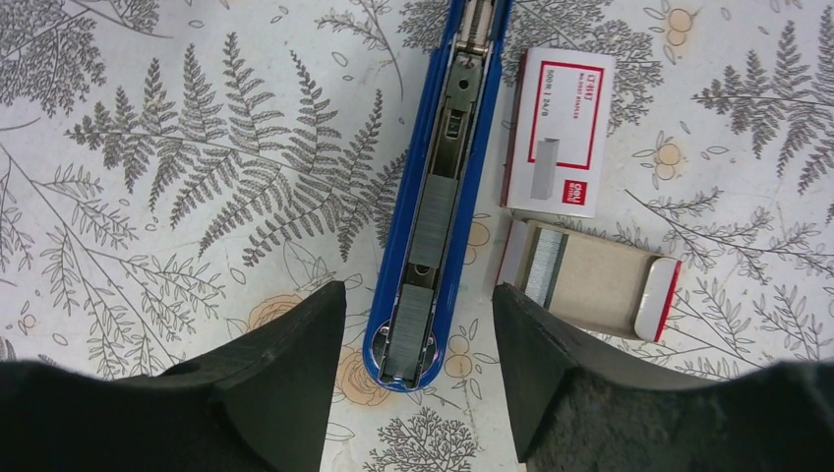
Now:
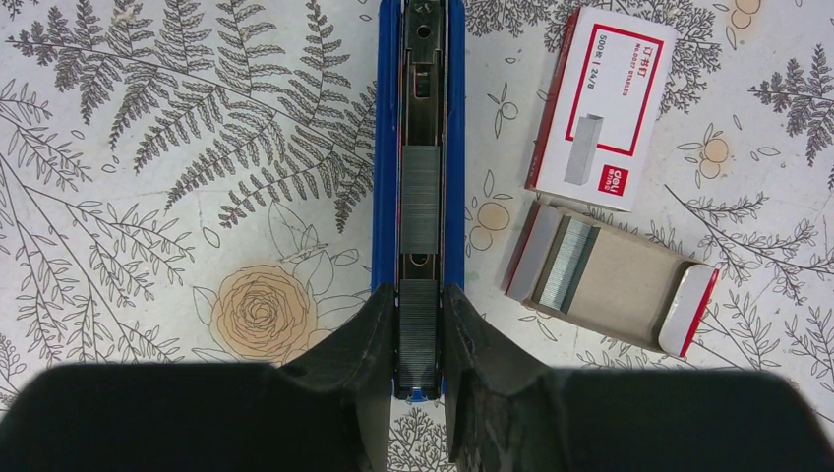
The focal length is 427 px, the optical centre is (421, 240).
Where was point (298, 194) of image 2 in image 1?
[306, 232]
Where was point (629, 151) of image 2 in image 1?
[586, 166]
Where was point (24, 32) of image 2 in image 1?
[77, 126]
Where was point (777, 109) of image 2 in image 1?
[720, 112]
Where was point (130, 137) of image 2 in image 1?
[165, 199]
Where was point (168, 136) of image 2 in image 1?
[195, 195]
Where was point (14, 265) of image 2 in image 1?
[83, 314]
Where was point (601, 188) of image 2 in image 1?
[564, 200]
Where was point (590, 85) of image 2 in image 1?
[544, 113]
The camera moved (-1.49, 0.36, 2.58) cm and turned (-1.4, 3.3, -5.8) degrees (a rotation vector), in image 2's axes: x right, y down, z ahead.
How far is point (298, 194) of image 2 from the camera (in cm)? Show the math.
Same point in image 1: (306, 232)
Lens distortion: small
Corrected for the turn = (306, 232) rotated by (1.4, -3.3, 5.8) degrees = (281, 208)
Disparity in x = 281 - 298 = -17 px
Pixels from centre = 281 - 421 = -140 px
Depth = (focal length * move right - pixels from centre * move ahead) / disparity = (427 * (-1.49) - (-140) * 2.58) / (-17) = (-636.23 - (-361.2)) / (-17) = -275.03 / (-17) = 16.2 cm
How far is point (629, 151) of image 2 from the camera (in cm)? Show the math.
Same point in image 1: (586, 166)
Lens distortion: small
Corrected for the turn = (586, 166) rotated by (1.4, -3.3, 5.8) degrees = (566, 172)
Disparity in x = 566 - 629 = -63 px
Pixels from centre = 566 - 421 = 145 px
Depth = (focal length * move right - pixels from centre * move ahead) / disparity = (427 * (-1.49) - 145 * 2.58) / (-63) = (-636.23 - 374.1) / (-63) = -1010.33 / (-63) = 16.0 cm
